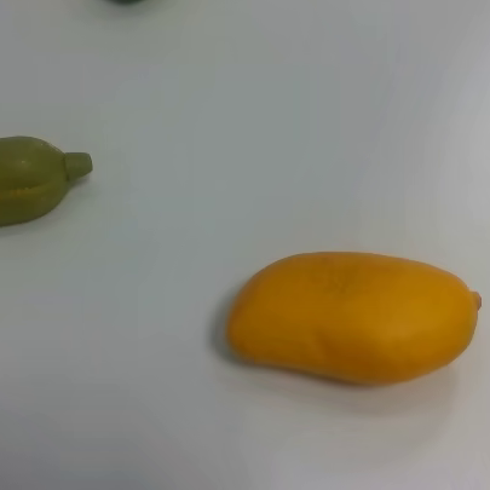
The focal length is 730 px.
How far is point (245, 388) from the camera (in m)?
0.383
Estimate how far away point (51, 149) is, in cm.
44.7
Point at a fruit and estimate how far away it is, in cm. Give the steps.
Position in the image: (369, 320)
Endpoints: (240, 293), (471, 339)
Size in the image = √((471 - 240)² + (339 - 293)²) = 236 px
Real size ≈ 11.2 cm
Depth = focal length · real size / size in the image = 730 · 11.2 / 236 = 34.6 cm
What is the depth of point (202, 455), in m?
0.365
